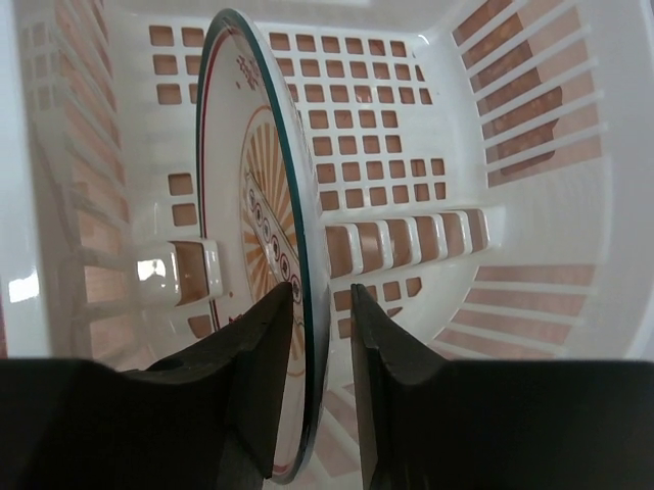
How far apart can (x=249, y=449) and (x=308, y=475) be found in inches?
4.63

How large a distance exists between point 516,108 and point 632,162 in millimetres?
102

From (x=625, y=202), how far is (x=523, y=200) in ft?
0.25

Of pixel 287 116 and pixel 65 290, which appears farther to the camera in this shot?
pixel 65 290

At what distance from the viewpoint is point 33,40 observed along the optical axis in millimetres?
133

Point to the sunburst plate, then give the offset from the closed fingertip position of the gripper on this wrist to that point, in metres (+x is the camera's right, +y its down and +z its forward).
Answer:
[255,204], offset (-0.035, -0.038, 0.056)

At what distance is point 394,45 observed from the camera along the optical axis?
35.5 centimetres

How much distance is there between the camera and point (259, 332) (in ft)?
0.31

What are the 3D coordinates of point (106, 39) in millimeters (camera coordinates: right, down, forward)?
(-141, -125, 244)

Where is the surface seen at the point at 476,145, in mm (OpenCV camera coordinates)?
(124, -86, 354)

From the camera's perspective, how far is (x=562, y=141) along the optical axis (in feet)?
0.93

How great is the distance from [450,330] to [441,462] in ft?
0.97

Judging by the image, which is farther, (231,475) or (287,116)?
(287,116)

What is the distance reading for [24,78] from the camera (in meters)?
0.12

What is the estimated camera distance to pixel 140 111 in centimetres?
27.1

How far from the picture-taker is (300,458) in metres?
0.12

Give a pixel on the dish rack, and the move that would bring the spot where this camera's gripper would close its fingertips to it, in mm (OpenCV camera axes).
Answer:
(409, 123), offset (70, -124, 203)

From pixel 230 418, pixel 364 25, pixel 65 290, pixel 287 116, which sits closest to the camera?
pixel 230 418

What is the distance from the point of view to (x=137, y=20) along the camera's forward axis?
27.8cm
